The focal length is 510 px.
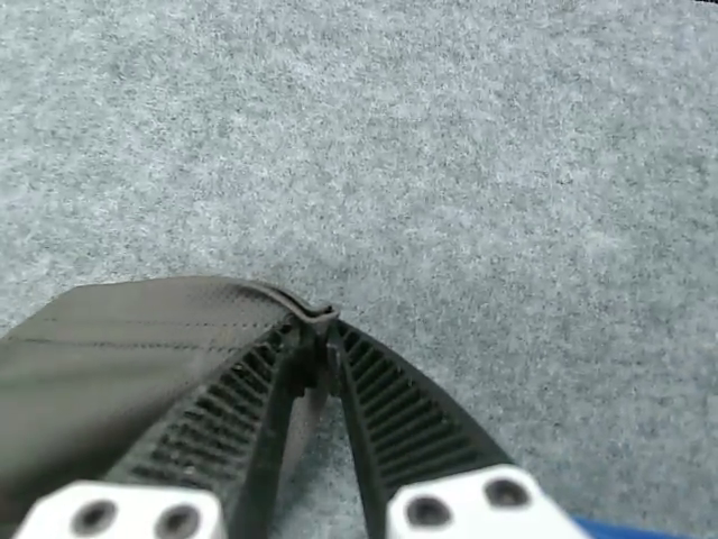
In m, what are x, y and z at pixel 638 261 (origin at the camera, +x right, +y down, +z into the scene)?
(0.099, -0.002, 0.178)

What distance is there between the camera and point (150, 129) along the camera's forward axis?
21.0cm

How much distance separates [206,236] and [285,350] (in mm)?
92

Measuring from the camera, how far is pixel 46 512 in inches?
2.89

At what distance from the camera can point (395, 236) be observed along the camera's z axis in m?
0.190

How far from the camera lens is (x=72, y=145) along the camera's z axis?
0.211m

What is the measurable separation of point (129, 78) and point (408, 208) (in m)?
0.129

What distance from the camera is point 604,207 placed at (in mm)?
183

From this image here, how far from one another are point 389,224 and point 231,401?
105mm

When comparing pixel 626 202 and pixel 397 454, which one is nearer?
pixel 397 454

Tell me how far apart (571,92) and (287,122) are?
0.110 meters

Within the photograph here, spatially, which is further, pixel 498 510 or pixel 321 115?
pixel 321 115

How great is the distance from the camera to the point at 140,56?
21.6 cm

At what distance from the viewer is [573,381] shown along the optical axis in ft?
0.562

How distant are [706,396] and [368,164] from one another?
139mm

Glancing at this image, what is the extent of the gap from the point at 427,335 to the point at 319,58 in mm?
120

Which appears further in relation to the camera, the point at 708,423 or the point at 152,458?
the point at 708,423

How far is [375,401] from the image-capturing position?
10.4cm

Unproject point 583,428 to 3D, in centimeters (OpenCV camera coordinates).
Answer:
(7.6, 5.3, 16.8)

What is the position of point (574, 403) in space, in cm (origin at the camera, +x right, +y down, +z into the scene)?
(7.3, 4.5, 17.0)

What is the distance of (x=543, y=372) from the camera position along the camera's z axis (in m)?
0.173
